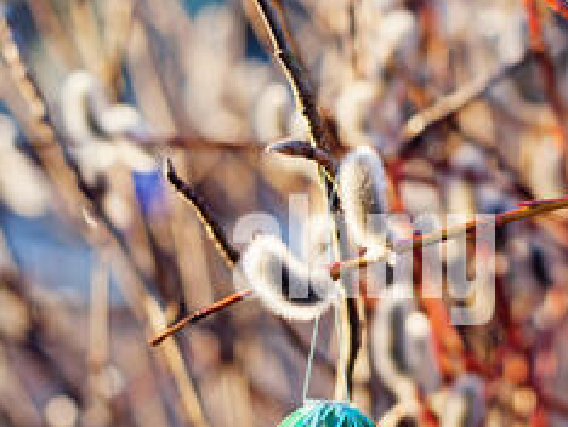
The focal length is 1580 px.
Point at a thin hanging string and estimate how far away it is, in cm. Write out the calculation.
Pixel: (319, 316)
Edges: (304, 401), (333, 185)
Apparent span = √((333 - 304)² + (401 - 185)²) = 218 px
Physical span ≈ 6.1 cm
Depth = focal length × physical span / apparent span = 1580 × 6.1 / 218 = 44.2 cm
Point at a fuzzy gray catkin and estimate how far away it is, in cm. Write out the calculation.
Pixel: (365, 197)
Edges: (358, 146), (370, 248)
Apparent span = √((370 - 358)² + (248 - 146)²) = 103 px
Physical span ≈ 2.7 cm
Depth = focal length × physical span / apparent span = 1580 × 2.7 / 103 = 41.4 cm
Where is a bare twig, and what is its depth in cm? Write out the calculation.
Pixel: (202, 214)
Edges: (166, 163), (236, 263)
Apparent span = √((236 - 166)² + (263 - 163)²) = 122 px
Physical span ≈ 3.3 cm
Depth = focal length × physical span / apparent span = 1580 × 3.3 / 122 = 42.7 cm
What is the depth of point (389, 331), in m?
0.519
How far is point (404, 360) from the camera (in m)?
0.522
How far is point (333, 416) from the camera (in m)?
0.435
